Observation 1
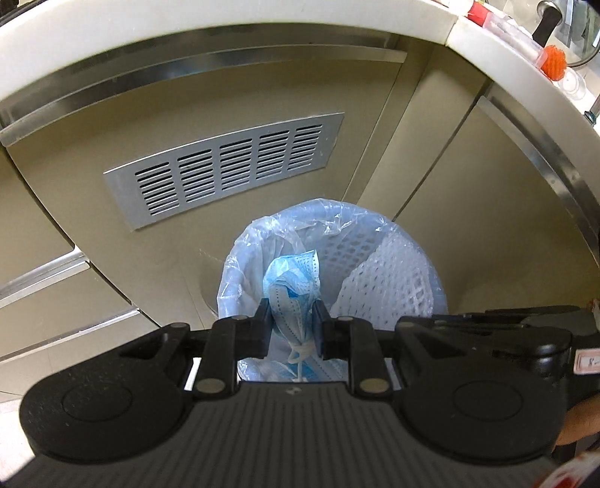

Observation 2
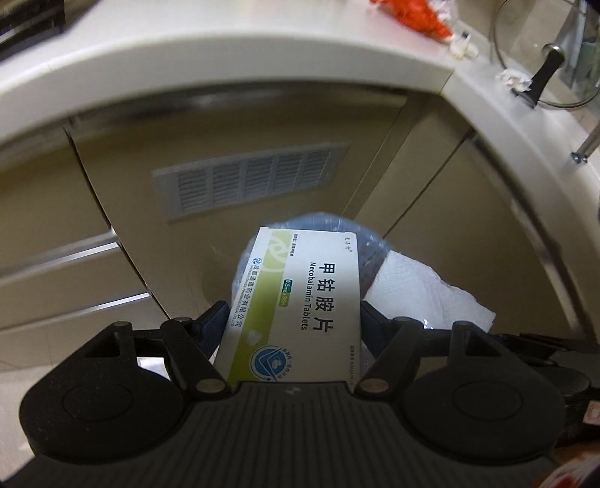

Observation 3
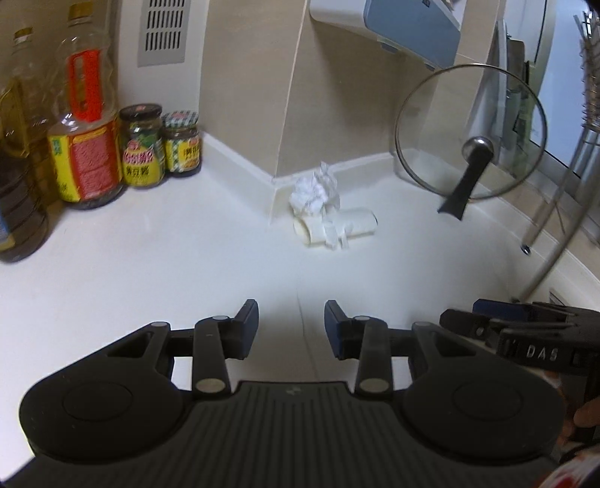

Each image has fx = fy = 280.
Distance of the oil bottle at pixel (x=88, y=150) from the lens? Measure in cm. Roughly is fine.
28 cm
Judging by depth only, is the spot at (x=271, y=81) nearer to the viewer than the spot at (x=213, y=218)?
yes
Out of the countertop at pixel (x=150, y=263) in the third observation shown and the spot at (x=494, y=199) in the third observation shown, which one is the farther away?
the spot at (x=494, y=199) in the third observation shown
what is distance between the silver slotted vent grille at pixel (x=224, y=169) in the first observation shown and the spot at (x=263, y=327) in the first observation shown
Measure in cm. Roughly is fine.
18 cm
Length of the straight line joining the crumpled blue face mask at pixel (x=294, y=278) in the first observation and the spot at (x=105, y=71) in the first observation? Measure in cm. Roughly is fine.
17 cm
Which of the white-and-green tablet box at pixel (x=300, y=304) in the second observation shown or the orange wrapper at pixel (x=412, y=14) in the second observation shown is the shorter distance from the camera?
the white-and-green tablet box
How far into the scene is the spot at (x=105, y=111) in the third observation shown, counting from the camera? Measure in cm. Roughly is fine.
28 cm
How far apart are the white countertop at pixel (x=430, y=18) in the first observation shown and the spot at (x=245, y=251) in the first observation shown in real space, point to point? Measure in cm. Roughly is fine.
28 cm
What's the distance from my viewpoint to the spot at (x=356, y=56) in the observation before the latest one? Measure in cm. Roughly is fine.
19 cm
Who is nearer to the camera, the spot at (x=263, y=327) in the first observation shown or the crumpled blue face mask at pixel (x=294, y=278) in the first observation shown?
the spot at (x=263, y=327) in the first observation shown
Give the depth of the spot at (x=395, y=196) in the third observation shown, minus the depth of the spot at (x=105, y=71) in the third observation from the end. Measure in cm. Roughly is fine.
40 cm
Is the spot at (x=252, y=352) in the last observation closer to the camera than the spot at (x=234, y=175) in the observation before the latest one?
yes
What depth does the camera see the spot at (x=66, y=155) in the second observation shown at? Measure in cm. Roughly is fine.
17 cm
